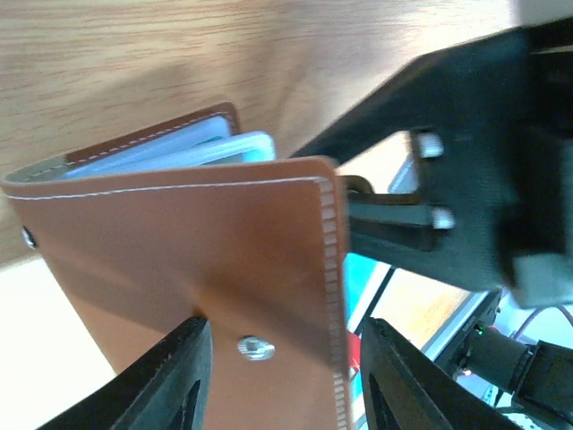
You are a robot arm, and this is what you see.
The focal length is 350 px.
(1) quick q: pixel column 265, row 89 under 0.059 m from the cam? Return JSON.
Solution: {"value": false}
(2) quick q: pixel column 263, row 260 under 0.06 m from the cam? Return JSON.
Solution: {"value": false}
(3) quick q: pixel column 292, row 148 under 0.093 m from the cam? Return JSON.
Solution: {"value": false}
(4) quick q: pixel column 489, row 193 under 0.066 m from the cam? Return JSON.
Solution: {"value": false}
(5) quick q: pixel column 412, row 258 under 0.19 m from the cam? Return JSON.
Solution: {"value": true}
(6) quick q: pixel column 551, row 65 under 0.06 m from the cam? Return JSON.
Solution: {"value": false}
